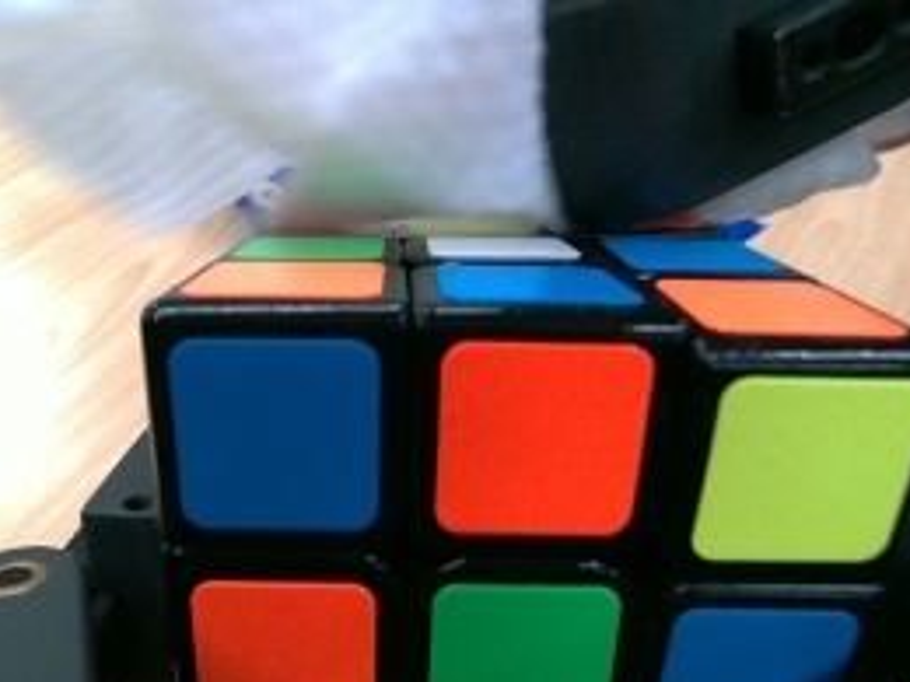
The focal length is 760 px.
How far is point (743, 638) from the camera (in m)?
0.068
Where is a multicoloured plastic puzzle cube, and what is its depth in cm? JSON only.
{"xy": [540, 452], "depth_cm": 6.2}
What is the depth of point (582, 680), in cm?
7.0
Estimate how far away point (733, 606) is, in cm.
6.7
